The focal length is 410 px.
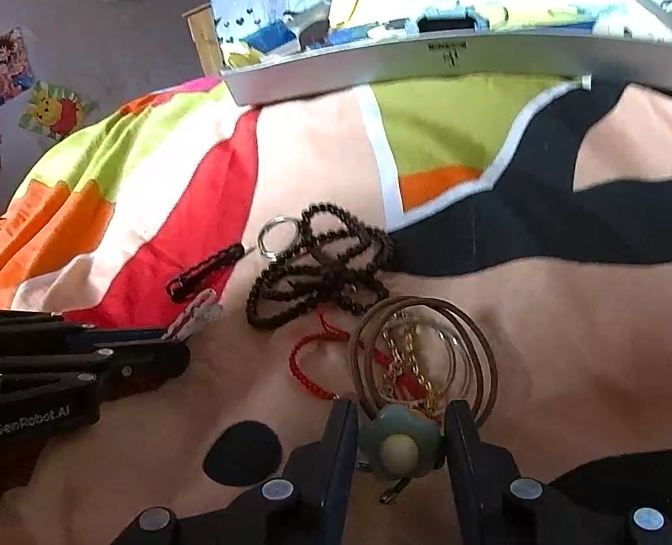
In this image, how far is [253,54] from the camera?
0.32m

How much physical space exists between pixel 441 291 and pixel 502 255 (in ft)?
0.11

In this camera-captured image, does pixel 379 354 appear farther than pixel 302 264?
No

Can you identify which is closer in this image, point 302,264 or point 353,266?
point 353,266

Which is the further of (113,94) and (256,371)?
(113,94)

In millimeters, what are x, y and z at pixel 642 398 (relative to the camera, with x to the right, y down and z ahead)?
(108, 44, 110)

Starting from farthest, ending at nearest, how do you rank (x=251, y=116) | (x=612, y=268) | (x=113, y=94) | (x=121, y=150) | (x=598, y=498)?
(x=113, y=94) → (x=121, y=150) → (x=251, y=116) → (x=612, y=268) → (x=598, y=498)

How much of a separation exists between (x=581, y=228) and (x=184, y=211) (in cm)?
27.0

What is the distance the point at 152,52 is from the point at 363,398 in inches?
98.64

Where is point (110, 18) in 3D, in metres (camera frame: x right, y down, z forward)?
(-1.311, -1.420, 1.704)

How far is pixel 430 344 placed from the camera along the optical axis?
0.16 m

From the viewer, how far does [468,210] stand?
0.19 metres

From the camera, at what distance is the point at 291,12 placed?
1.07m

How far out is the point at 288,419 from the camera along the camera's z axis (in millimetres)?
135

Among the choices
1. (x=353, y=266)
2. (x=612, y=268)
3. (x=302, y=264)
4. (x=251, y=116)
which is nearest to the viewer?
(x=612, y=268)

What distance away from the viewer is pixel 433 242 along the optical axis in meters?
0.20

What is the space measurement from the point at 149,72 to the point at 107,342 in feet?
7.82

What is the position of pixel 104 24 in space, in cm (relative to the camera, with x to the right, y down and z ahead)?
(-133.2, -137.7, 169.2)

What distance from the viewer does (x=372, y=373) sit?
0.16 metres

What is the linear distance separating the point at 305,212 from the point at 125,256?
15.1 centimetres

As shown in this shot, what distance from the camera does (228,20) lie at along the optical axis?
1183mm

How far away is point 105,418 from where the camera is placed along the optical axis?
0.485 ft

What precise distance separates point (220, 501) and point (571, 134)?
0.741 ft
